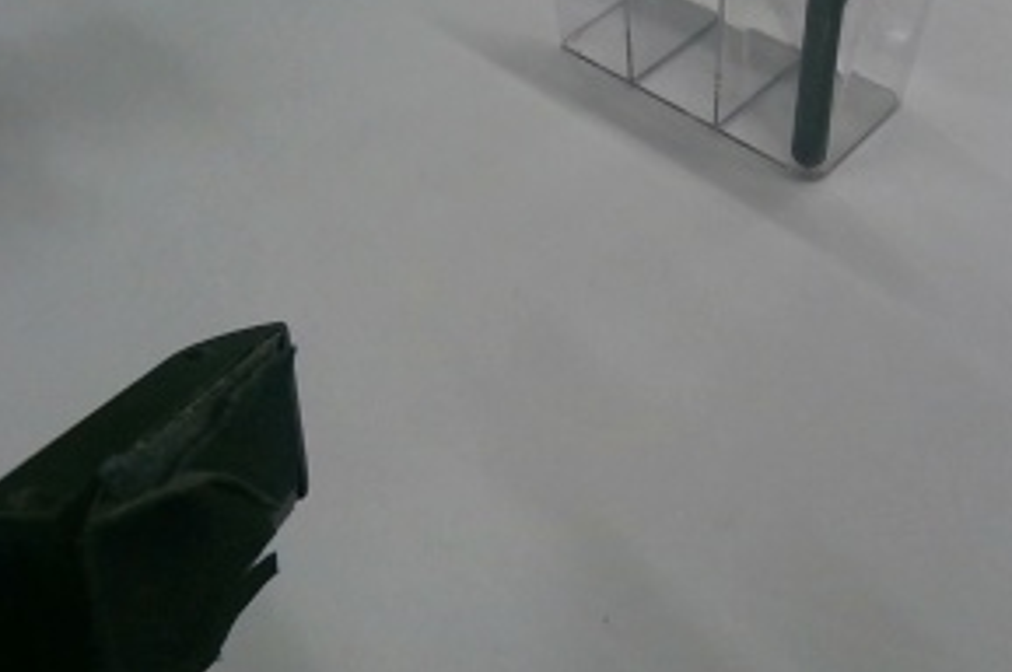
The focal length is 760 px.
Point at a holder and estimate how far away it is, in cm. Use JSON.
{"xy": [684, 15], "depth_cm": 24.7}
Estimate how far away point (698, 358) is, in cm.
22.2
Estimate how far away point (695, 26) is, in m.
0.246
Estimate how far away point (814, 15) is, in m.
0.210
